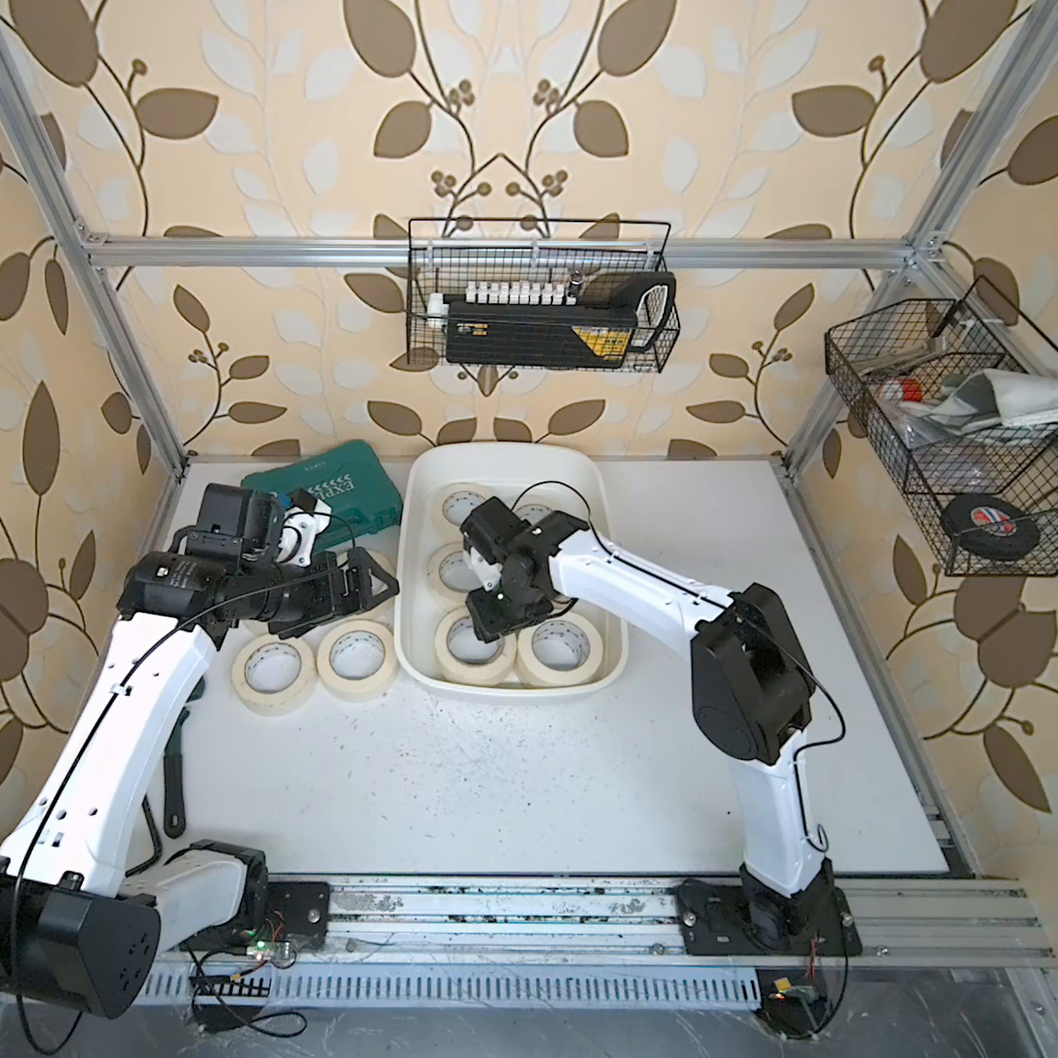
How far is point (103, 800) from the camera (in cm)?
41.2
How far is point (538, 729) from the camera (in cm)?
90.4
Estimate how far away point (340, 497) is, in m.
1.113
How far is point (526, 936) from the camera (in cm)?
74.4
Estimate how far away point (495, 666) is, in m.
0.885
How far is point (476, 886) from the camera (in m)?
0.786
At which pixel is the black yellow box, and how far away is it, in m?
(616, 318), 0.849 m
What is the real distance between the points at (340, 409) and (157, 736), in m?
0.809
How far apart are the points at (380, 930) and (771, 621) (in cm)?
56.4
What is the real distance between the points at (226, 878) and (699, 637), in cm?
50.8
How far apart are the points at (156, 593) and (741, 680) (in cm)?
46.8
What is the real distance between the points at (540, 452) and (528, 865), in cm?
63.6
